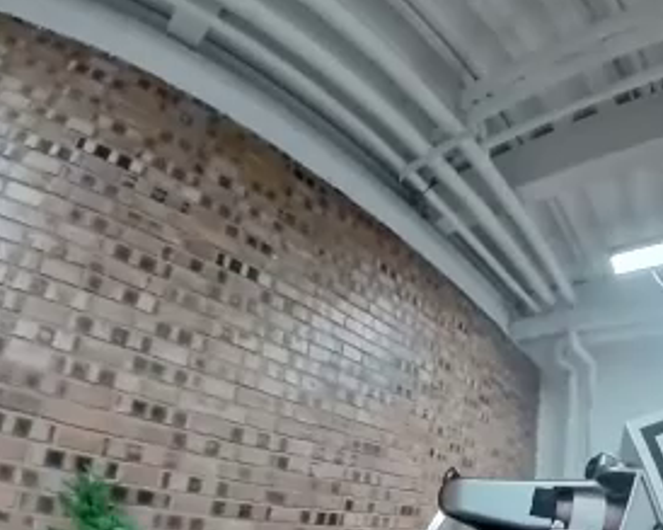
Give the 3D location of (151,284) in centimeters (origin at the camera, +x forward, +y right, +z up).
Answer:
(98.3, -51.3, -3.4)

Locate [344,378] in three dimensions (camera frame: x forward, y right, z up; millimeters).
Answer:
(1392, 62, -435)

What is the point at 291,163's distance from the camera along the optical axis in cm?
158.6

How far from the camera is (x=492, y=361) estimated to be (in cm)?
241.6

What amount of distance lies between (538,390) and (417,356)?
202.1cm

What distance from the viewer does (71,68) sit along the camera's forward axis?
104.8 centimetres

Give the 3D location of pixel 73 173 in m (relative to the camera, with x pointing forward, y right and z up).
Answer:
(0.938, -0.720, 0.318)

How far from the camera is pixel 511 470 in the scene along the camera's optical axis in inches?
91.70

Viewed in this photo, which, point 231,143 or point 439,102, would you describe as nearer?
point 231,143

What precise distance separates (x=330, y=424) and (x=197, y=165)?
1.04m

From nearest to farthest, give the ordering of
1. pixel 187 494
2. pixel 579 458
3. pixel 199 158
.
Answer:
pixel 187 494 → pixel 199 158 → pixel 579 458

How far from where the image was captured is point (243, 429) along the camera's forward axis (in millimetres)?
1018

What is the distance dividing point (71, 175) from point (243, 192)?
1.934 ft

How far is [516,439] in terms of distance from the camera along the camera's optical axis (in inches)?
97.99

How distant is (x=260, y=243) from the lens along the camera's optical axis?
131.9 cm

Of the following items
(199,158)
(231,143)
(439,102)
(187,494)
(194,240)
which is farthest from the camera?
(439,102)

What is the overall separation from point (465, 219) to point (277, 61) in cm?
126.1

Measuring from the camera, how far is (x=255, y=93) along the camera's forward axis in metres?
1.60

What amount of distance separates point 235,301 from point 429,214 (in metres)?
1.49

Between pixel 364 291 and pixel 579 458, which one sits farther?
pixel 579 458

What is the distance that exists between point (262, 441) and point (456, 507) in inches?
38.86

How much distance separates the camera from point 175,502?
0.79 meters

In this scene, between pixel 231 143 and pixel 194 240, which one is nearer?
pixel 194 240
